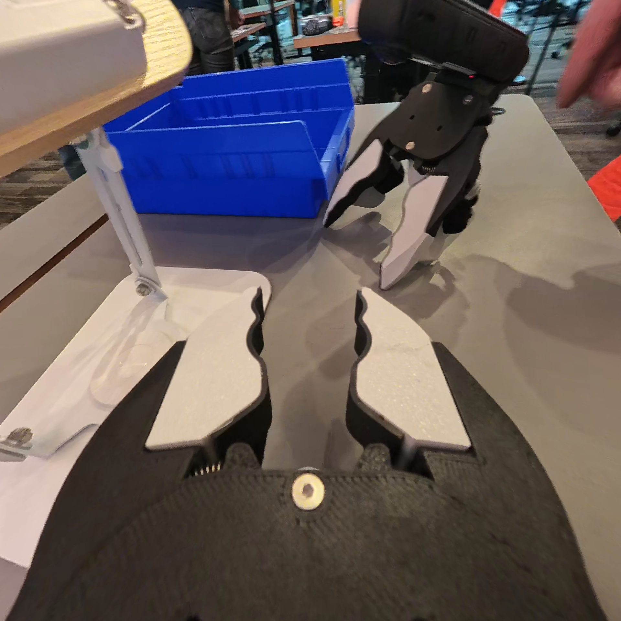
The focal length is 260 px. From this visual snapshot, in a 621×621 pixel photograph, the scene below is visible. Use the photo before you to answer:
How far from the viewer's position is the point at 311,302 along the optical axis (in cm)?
23.0

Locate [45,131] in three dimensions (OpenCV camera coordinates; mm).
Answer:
(-99, -67, 98)

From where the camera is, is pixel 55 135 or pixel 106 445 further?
pixel 55 135

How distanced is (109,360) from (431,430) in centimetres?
23.6

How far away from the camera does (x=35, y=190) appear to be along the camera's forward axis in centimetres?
254.3

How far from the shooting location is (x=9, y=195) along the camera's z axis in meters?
2.531

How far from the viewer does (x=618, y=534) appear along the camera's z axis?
0.122 metres

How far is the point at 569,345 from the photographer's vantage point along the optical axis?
17.9 centimetres

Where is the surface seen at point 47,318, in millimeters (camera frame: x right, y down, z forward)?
(-262, 8, 260)

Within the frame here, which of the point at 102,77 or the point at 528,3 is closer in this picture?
the point at 102,77

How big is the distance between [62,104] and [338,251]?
0.209m

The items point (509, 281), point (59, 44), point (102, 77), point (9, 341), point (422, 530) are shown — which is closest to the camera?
point (422, 530)

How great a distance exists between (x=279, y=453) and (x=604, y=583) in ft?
0.518

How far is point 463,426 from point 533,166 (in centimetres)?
39.7

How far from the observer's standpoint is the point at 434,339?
7.65 inches

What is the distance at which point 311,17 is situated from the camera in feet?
4.004

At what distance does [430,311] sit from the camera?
0.687ft
